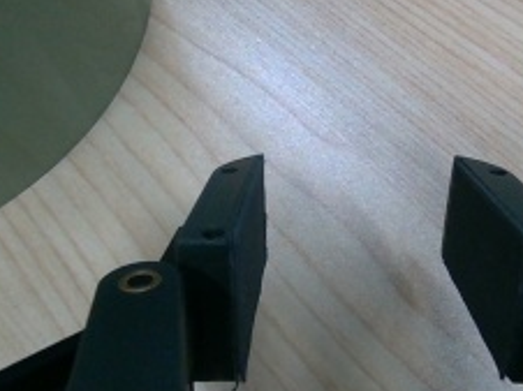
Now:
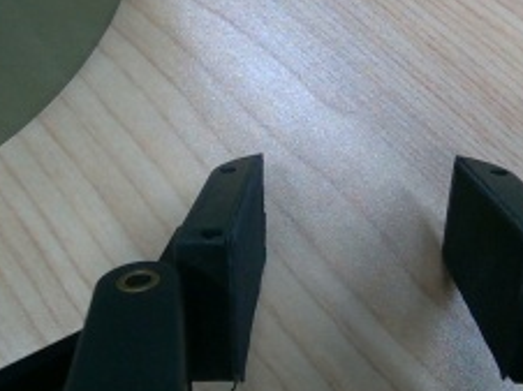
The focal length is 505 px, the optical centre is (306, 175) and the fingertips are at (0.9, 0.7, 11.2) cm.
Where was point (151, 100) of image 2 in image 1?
[165, 139]
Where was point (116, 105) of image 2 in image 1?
[135, 144]
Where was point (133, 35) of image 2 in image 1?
[149, 82]
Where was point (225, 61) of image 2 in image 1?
[230, 102]
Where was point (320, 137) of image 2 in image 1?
[314, 168]
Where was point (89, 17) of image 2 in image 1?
[110, 67]
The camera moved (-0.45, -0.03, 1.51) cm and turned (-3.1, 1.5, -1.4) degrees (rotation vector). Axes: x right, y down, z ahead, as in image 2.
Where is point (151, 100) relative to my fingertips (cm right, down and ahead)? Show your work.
Same point in image 1: (165, 139)
Lens distortion: small
Without the rotation = (165, 139) rotated by (3.1, -1.5, 1.4) degrees = (151, 107)
Shift in y = 107 − 100 = 7 px, too small to triangulate
Depth ≈ 12.2 cm
Right of the camera = (x − centre x) × depth ÷ focal length = (151 − 306) × 12.2 ÷ 505 = -3.7 cm
Down from the camera = (y − centre y) × depth ÷ focal length = (100 − 175) × 12.2 ÷ 505 = -1.8 cm
Offset = (right, down, depth) − fingertips = (-3.7, -1.8, 12.2) − (0.9, 0.7, 11.2) = (-4.6, -2.5, 1.0) cm
Between the fingers? no
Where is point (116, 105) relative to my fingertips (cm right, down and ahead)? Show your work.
Same point in image 1: (135, 144)
Lens distortion: small
Without the rotation = (135, 144) rotated by (3.1, -1.5, 1.4) degrees = (120, 112)
Shift in y = 112 − 105 = 7 px, too small to triangulate
Depth ≈ 12.1 cm
Right of the camera = (x − centre x) × depth ÷ focal length = (116 − 306) × 12.1 ÷ 505 = -4.6 cm
Down from the camera = (y − centre y) × depth ÷ focal length = (105 − 175) × 12.1 ÷ 505 = -1.7 cm
Offset = (right, down, depth) − fingertips = (-4.6, -1.7, 12.1) − (0.9, 0.7, 11.2) = (-5.5, -2.4, 0.9) cm
Between the fingers? no
